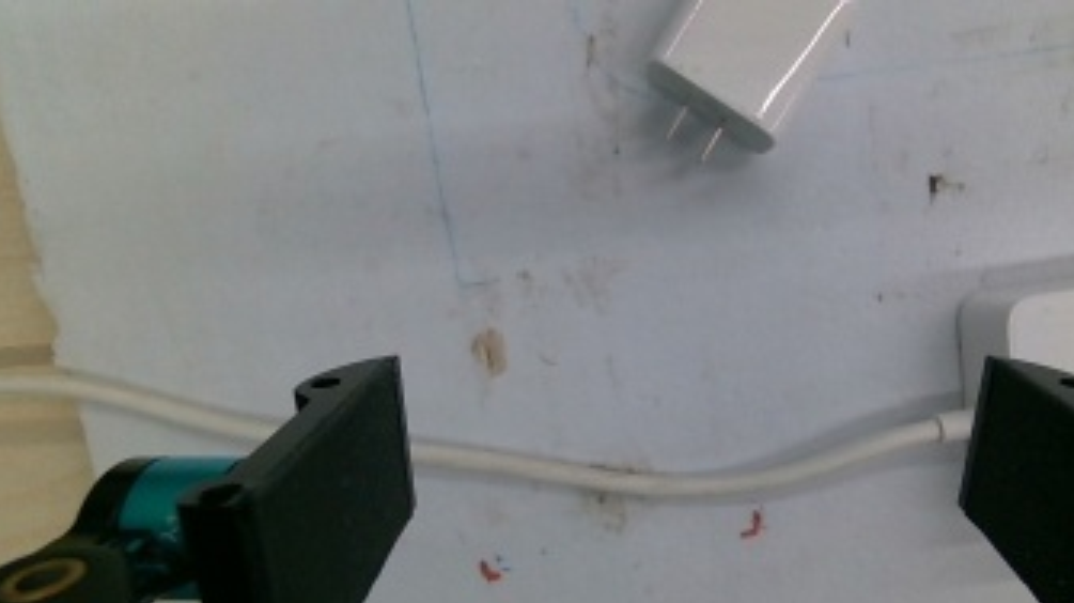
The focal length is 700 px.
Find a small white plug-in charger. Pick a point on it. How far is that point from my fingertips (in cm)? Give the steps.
Where the fingertips would meet: at (684, 431), depth ≈ 11.4 cm
Small white plug-in charger: at (742, 52), depth ≈ 20.7 cm
Ahead = object depth − fingertip depth = 20.7 − 11.4 = 9.3 cm
Right of the fingertips ≈ 2.5 cm
Down from the fingertips ≈ -10.7 cm
Total distance = √(ahead² + right² + down²) = √(9.3² + 2.5² + (-10.7)²) = 14.4 cm
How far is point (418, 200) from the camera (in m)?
0.233
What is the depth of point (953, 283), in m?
0.247
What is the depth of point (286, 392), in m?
0.239
